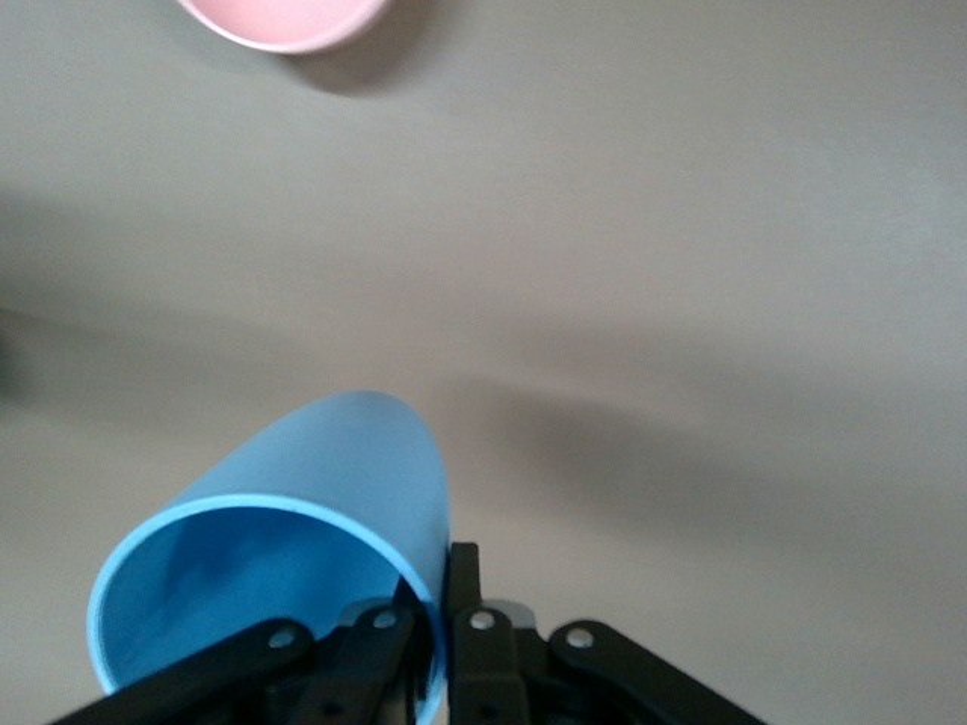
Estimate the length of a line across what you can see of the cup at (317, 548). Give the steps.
True size ≈ 6.8 cm
Edge pixels: (132, 531), (445, 561)
Size in pixels = sqrt((445 - 132)^2 + (561 - 531)^2) = 314 px
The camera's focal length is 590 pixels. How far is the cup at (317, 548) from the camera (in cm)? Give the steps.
Distance from the camera = focal length * true size / size in pixels = 590 * 6.8 / 314 = 12.8 cm
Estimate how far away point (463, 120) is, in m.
0.349
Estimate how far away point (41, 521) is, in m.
0.450
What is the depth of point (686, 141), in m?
0.343
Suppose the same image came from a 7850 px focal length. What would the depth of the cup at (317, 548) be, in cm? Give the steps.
Distance from the camera = focal length * true size / size in pixels = 7850 * 6.8 / 314 = 170.0 cm
